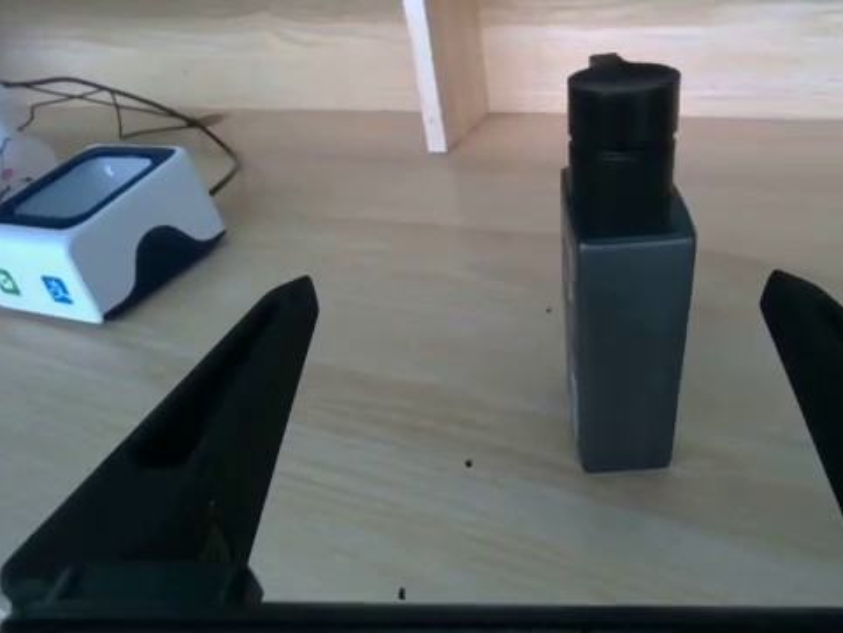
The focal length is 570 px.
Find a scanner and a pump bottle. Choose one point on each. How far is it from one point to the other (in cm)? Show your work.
Scanner: at (93, 229), depth ≈ 32.2 cm
Pump bottle: at (626, 334), depth ≈ 17.7 cm
Gap across the image ≈ 27.6 cm
Depth gap = 32.2 − 17.7 = 14.5 cm
Straight-line distance = √(gap across the image² + depth gap²) = √(27.6² + 14.5²) = 31.2 cm
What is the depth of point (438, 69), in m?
0.466
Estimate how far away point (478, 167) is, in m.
0.450
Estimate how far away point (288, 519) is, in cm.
22.1
